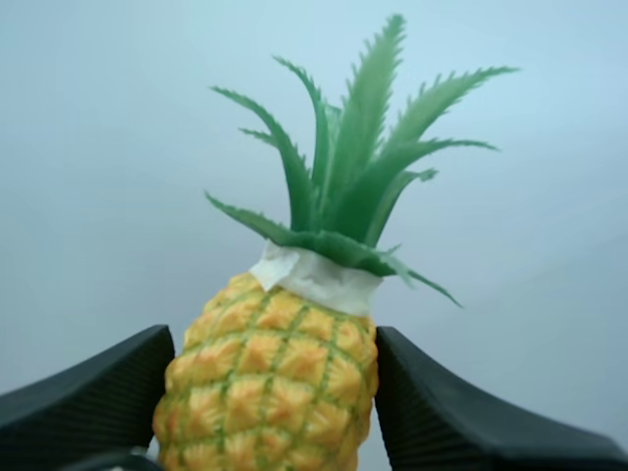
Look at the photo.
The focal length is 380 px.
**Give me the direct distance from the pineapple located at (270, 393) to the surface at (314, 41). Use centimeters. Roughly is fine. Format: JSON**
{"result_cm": 30}

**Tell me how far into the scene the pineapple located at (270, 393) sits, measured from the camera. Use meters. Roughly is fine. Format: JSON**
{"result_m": 0.09}

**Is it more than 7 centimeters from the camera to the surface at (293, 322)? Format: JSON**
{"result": true}

